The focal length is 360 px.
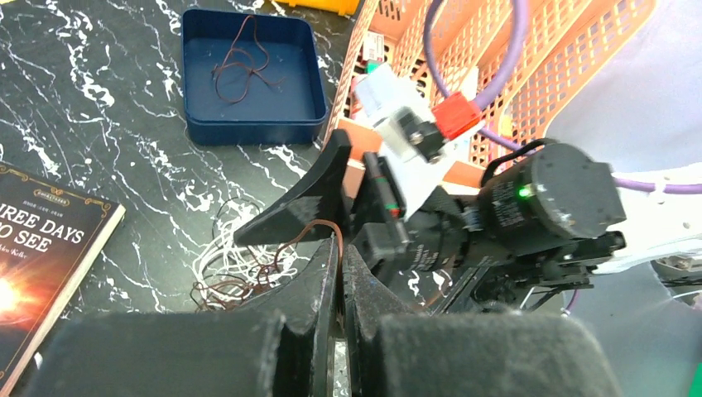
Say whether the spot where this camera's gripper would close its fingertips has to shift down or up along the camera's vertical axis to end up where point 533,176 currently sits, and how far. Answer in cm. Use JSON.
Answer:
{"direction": "up", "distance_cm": 3.1}

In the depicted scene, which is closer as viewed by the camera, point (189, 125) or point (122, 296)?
point (122, 296)

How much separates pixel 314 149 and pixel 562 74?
408 mm

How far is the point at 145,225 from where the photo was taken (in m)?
0.430

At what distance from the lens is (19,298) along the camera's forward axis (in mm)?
357

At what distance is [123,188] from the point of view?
1.433 feet

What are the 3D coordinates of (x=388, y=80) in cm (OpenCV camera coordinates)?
(2.3, -6.4, 18.9)

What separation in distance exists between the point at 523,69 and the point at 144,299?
0.594 metres

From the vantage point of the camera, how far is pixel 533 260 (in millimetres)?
273

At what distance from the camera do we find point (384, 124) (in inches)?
6.92

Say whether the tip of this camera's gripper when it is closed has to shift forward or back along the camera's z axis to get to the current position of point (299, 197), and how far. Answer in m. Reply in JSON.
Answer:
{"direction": "forward", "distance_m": 0.111}

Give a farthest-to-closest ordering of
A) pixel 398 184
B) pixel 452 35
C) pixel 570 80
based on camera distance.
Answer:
pixel 452 35
pixel 570 80
pixel 398 184

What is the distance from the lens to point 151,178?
0.451m

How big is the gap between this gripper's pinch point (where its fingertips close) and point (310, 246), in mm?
337

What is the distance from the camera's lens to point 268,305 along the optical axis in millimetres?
79

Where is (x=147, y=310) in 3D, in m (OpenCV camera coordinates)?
(-0.222, 0.123, 0.400)

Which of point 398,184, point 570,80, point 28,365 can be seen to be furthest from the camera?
point 570,80

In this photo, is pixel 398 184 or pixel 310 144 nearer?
pixel 398 184

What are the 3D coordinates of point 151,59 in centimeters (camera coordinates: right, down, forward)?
(-27.6, -20.4, 50.7)

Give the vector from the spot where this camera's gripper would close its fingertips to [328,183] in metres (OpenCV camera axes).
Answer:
(-0.009, -0.031, 0.108)

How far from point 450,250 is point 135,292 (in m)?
0.355

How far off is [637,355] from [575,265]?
47.8cm

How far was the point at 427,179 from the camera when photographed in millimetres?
200

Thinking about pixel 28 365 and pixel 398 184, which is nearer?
pixel 398 184

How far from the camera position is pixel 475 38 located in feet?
1.725

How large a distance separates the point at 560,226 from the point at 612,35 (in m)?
0.462

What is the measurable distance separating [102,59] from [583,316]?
2.700 ft
